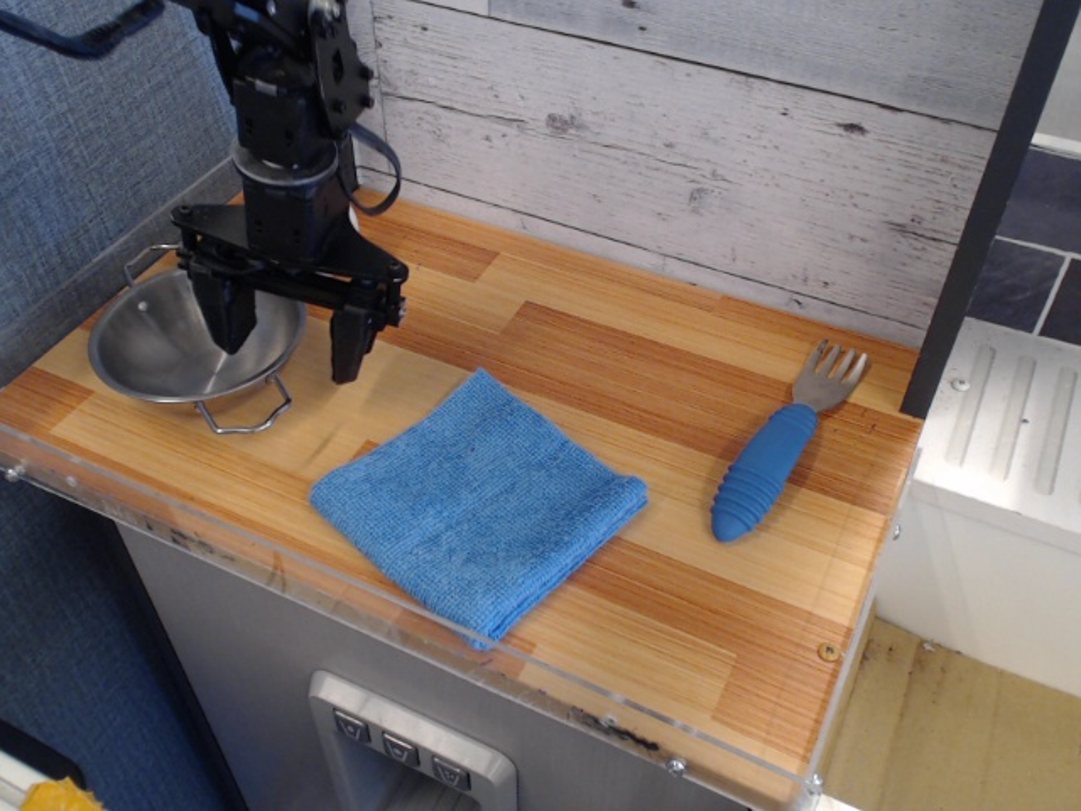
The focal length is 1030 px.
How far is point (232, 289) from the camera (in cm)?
44.6
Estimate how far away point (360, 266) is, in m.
0.42
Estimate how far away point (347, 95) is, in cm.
37.5
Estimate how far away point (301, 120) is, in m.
0.37
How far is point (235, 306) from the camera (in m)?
0.46
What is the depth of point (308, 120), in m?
0.37
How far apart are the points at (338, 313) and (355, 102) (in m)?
0.09
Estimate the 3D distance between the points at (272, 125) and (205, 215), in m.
0.08
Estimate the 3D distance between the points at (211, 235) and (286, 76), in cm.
8.6
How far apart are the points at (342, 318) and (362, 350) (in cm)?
2.0
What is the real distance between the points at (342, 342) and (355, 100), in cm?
10.6
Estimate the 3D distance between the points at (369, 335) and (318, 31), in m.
0.14
